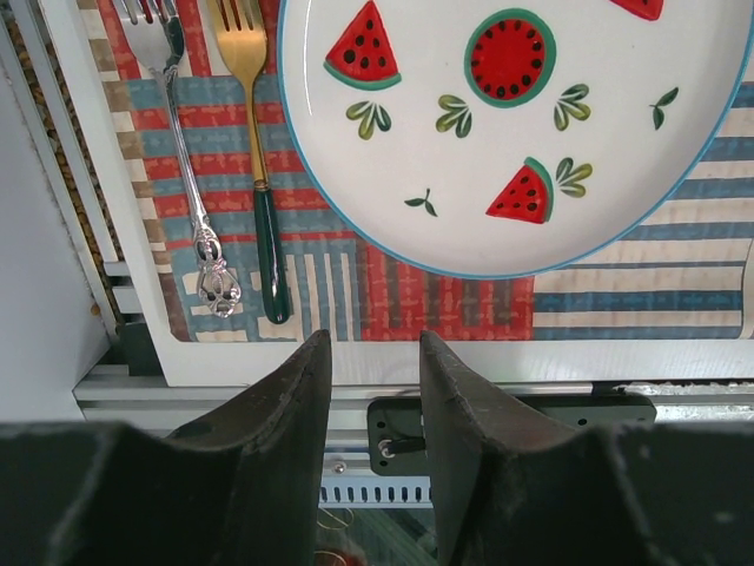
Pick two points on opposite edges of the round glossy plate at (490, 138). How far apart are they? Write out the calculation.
Physical size: about 19.7 cm
Opposite edges: (295, 139), (710, 139)
Apparent size = 710 - 295 = 415 px
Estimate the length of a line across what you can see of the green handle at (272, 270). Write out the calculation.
Physical size: about 8.1 cm
Opposite edges: (264, 190), (278, 323)
Apparent size = sqrt((278 - 264)^2 + (323 - 190)^2) = 134 px
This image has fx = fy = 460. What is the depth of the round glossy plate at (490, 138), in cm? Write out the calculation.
Depth = focal length * physical size / apparent size = 460 * 19.7 / 415 = 21.8 cm
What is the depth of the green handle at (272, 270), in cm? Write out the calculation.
Depth = focal length * physical size / apparent size = 460 * 8.1 / 134 = 27.8 cm
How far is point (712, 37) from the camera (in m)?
0.202
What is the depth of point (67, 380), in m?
0.330
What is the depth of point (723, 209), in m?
0.251
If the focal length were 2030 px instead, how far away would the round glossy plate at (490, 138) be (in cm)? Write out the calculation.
Depth = focal length * physical size / apparent size = 2030 * 19.7 / 415 = 96.4 cm
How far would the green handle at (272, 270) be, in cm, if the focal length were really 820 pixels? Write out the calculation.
Depth = focal length * physical size / apparent size = 820 * 8.1 / 134 = 49.6 cm
